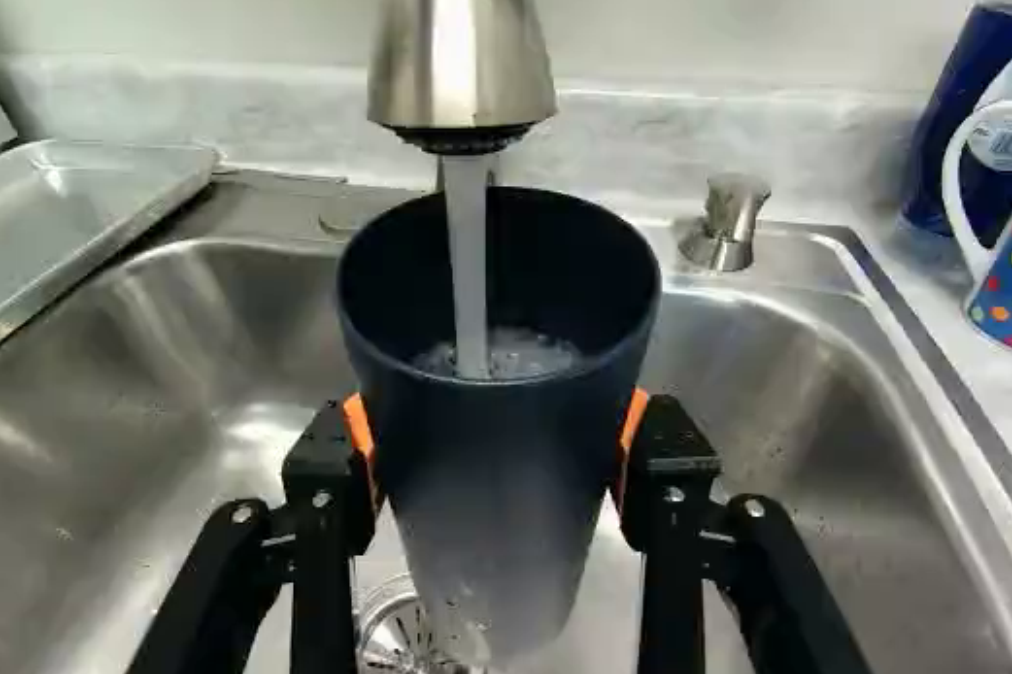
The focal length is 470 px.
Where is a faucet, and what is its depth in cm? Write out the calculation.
Position in the image: (715, 241)
Edges: (711, 268), (736, 174)
Size in the image = √((736 - 711)² + (268 - 174)²) = 97 px
Physical size ≈ 6.8 cm
Depth = focal length · physical size / size in the image = 470 · 6.8 / 97 = 32.9 cm
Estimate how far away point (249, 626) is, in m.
0.115
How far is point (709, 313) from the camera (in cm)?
32.7
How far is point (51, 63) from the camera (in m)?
0.454
